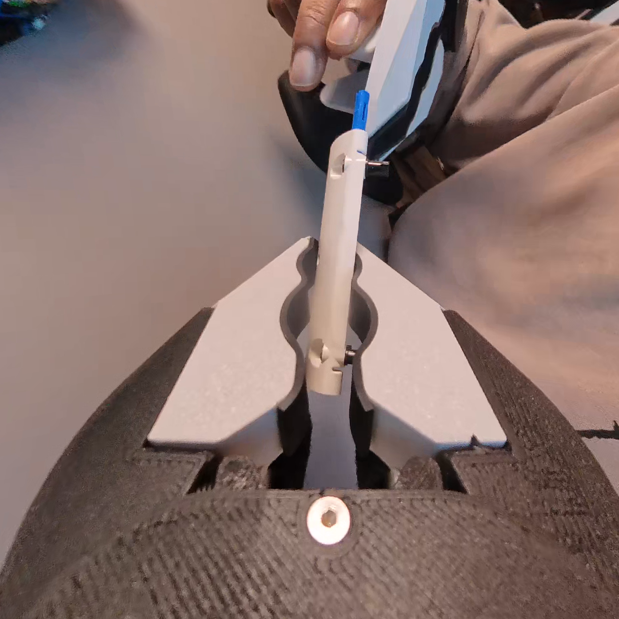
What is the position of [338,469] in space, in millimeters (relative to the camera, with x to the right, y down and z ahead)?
(16, 78, 188)

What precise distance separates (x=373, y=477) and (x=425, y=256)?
181mm

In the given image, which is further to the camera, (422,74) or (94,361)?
(422,74)

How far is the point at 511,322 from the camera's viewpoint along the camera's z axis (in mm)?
244

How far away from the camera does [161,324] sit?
14.8 cm

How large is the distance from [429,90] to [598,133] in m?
0.179

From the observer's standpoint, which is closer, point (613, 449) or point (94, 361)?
point (94, 361)

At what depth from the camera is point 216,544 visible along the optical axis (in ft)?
0.170

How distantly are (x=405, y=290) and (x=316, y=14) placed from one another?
0.136m

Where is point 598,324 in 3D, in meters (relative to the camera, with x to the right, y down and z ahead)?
(0.181, 0.008, 0.213)

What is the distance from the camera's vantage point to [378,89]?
0.442 ft

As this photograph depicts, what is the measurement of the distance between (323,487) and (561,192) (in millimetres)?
261

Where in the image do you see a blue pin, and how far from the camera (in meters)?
[361, 109], 0.122 meters

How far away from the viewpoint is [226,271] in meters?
0.184

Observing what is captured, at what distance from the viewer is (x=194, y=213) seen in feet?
0.602

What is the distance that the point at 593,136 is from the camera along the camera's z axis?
0.251 m

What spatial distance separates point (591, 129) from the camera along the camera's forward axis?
0.251 meters
